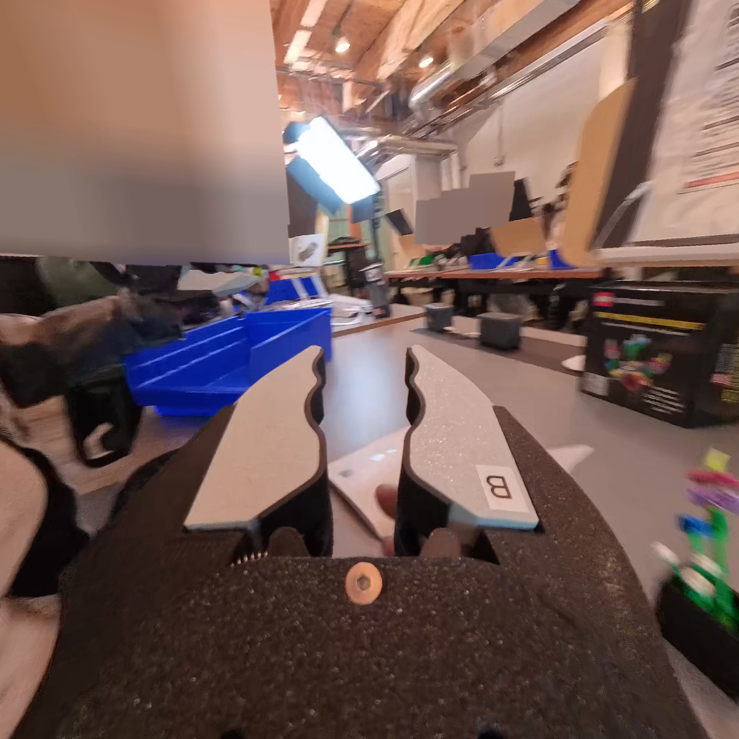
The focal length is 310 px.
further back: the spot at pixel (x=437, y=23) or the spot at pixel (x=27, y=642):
spot at pixel (x=437, y=23)
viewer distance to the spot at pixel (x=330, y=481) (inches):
11.1
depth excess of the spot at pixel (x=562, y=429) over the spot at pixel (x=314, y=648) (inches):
11.2
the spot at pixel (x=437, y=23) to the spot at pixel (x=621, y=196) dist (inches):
171.9
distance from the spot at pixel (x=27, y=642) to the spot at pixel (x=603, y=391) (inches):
21.3
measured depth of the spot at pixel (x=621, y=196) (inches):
16.3
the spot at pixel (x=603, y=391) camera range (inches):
14.6
